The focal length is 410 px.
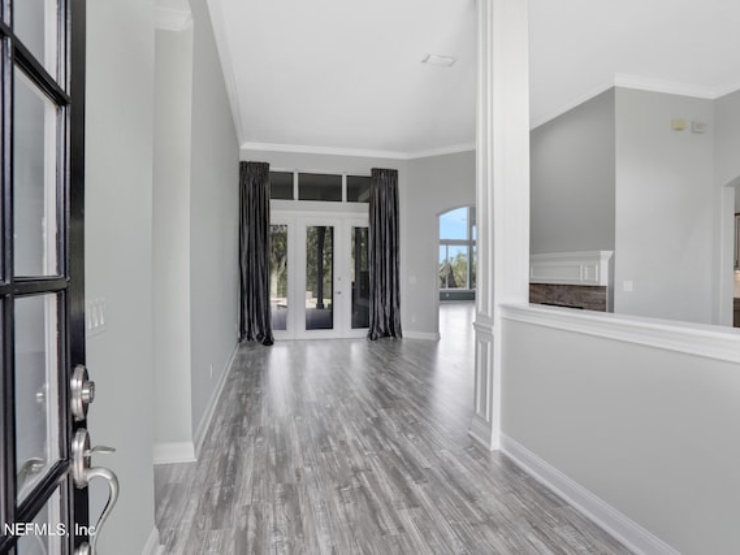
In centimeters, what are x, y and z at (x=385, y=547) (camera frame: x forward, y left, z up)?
(176, -7, -115)

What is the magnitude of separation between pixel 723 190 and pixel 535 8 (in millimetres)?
3228

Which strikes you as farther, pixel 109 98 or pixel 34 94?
pixel 109 98

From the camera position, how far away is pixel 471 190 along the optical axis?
690 cm

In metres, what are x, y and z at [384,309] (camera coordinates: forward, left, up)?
(7.02, -0.24, -0.55)

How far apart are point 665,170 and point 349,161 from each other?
4480mm

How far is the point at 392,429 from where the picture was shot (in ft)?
10.0

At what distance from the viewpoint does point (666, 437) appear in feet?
5.39

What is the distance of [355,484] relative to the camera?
2.27m

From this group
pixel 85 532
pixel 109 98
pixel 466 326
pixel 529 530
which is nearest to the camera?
pixel 85 532

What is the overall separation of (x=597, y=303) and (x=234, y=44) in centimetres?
456

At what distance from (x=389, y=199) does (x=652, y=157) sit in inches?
146

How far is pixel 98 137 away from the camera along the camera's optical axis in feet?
3.73

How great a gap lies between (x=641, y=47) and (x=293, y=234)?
5.13 meters

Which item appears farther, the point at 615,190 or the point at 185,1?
the point at 615,190

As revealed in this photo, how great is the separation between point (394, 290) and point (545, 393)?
187 inches

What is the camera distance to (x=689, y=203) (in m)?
4.73

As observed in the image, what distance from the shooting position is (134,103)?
56.4 inches

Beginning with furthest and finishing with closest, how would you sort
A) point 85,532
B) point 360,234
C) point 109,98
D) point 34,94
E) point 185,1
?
point 360,234 → point 185,1 → point 109,98 → point 85,532 → point 34,94

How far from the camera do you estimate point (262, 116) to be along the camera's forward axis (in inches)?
219

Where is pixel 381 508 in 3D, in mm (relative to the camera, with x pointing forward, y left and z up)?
(2043, -58, -1145)

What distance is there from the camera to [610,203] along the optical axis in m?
4.58

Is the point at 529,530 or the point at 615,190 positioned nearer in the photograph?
the point at 529,530
